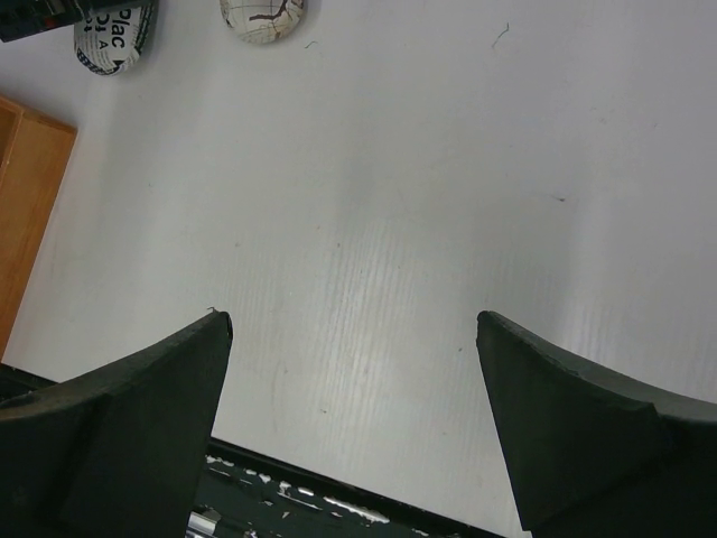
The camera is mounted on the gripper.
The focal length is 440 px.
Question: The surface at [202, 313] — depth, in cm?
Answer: 34.6

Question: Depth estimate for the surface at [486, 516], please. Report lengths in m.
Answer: 0.265

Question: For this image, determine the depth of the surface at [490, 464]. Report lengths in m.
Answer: 0.265

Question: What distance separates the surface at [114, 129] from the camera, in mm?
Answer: 387

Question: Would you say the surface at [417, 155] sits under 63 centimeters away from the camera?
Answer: Yep

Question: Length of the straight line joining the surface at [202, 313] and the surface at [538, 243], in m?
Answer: 0.251

